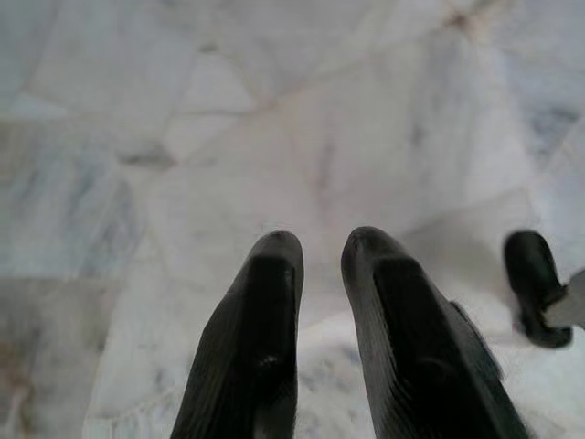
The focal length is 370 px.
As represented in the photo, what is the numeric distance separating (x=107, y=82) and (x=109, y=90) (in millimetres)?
18

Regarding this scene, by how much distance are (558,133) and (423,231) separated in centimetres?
27.7

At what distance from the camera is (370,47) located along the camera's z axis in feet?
2.199

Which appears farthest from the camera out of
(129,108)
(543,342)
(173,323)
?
(129,108)

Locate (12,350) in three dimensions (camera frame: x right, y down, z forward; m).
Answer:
(-0.621, 0.290, 0.809)

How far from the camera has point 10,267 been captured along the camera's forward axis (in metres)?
0.816

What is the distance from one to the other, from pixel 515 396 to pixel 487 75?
546mm

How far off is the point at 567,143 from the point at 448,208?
221 millimetres

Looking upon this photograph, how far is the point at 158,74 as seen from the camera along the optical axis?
0.804 metres

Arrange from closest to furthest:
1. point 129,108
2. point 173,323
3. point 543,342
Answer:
point 543,342 < point 173,323 < point 129,108

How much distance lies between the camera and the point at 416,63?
656 mm

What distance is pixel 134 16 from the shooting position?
82.0 cm

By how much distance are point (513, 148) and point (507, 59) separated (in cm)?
15.5

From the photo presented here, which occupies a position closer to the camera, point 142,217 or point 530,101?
point 530,101

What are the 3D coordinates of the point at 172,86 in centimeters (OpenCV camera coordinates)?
(-26.5, -28.5, 79.4)

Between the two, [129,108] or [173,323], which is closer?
[173,323]

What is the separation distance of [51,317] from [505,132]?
0.967 meters

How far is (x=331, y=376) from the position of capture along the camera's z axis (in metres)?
0.646

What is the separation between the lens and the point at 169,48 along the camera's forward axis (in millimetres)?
804

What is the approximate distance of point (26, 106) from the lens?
0.839m

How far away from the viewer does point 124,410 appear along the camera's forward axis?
0.722 metres

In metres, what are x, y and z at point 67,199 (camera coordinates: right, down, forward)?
(-0.499, -0.042, 0.805)

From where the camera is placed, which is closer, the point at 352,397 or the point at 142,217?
the point at 352,397
